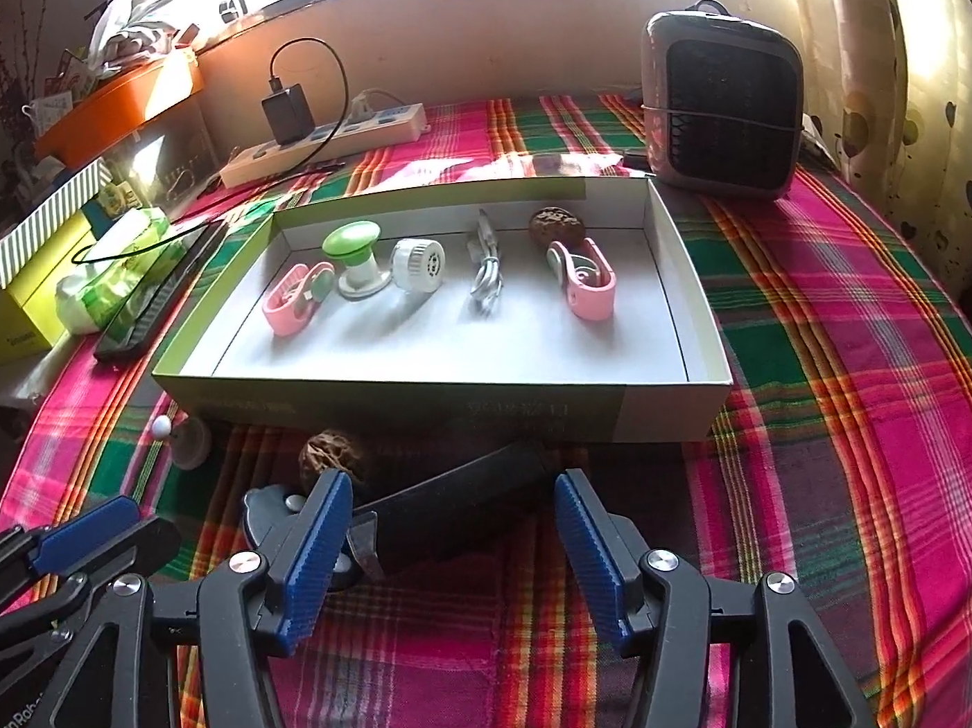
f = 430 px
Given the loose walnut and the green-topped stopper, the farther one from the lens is the green-topped stopper.
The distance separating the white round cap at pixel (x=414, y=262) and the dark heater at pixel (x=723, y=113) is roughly twenty-two centimetres.
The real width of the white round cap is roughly three centimetres.
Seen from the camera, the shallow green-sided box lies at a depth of thirteen centimetres.
